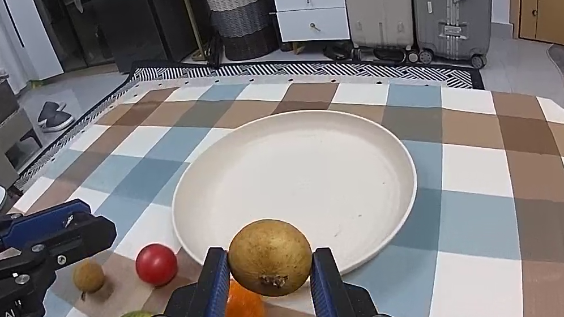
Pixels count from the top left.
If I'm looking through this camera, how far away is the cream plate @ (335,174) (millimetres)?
298 millimetres
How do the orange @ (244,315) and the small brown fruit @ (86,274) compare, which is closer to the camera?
The orange
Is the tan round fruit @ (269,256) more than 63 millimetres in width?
Nope
